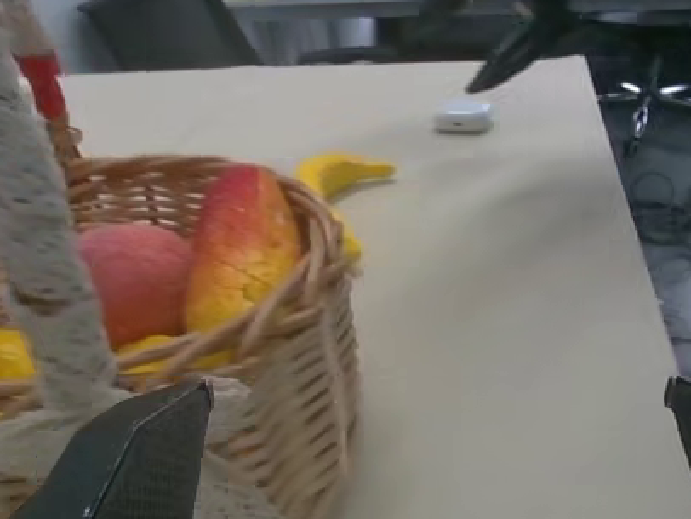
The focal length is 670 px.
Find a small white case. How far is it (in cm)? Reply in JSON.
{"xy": [462, 113], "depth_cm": 60.3}
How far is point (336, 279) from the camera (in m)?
0.221
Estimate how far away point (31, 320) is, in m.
0.147
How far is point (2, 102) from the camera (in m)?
0.131
